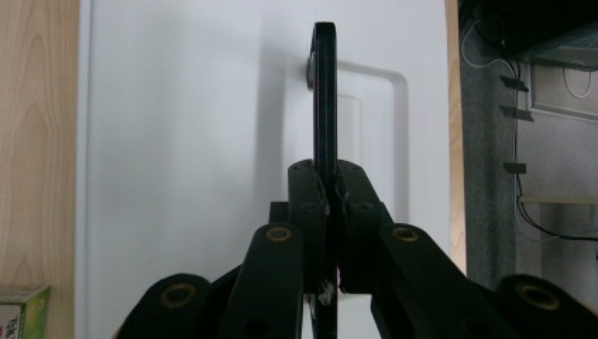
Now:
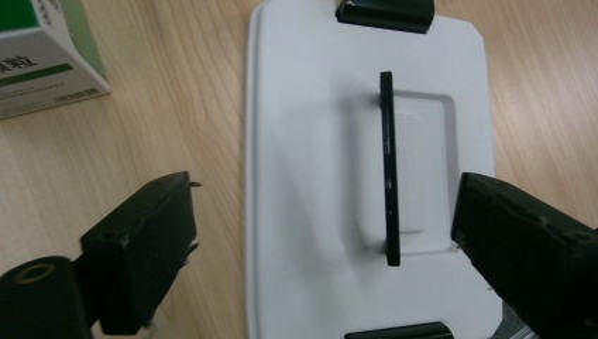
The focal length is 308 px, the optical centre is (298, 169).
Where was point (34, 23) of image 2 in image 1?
out of view
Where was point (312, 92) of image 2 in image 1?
out of view
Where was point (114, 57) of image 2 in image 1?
out of view
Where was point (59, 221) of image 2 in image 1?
out of view
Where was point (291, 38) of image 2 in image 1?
out of view
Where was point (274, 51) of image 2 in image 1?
out of view
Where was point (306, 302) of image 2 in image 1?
out of view
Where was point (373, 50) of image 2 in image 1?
out of view
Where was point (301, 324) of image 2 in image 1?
out of view
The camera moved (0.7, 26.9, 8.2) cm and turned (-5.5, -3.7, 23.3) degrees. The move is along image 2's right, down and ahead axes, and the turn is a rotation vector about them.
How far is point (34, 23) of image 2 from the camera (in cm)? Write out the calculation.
In image 1: out of view, so can't triangulate
Depth ≈ 11.7 cm
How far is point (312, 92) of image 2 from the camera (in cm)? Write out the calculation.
In image 1: out of view, so can't triangulate
Depth ≈ 19.3 cm
